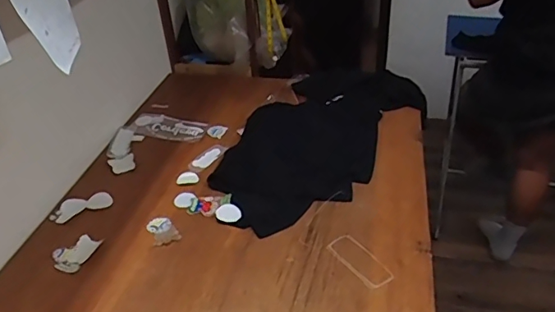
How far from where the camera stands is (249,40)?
5.567 feet

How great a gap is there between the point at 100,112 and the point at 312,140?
2.018 ft

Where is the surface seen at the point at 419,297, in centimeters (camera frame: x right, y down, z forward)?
(27.8, 27.8, 97.5)

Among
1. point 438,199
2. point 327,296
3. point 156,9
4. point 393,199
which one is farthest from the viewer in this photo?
point 438,199

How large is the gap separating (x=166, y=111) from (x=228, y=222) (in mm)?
590

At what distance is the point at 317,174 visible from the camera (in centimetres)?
130.8

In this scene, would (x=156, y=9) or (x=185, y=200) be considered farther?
(x=156, y=9)

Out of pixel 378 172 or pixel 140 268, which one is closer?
pixel 140 268

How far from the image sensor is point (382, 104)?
1.53m

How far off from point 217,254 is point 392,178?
48.1 cm

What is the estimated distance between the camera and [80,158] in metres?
1.32

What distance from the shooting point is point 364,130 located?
1.43 metres

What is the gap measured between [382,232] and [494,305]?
1.11 metres

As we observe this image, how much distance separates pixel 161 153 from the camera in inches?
55.27

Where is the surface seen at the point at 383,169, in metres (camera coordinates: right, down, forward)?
(0.276, 0.035, 1.292)

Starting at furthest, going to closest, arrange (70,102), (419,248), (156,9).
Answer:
(156,9) → (70,102) → (419,248)

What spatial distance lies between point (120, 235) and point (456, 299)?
1.38 m

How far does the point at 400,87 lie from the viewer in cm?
156.7

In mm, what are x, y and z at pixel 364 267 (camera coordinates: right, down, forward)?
(181, 230, 1027)

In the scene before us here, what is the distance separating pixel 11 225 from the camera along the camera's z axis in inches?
44.26

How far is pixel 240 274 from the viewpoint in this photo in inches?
40.29

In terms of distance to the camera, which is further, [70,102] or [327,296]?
[70,102]

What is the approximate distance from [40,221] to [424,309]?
2.914 ft
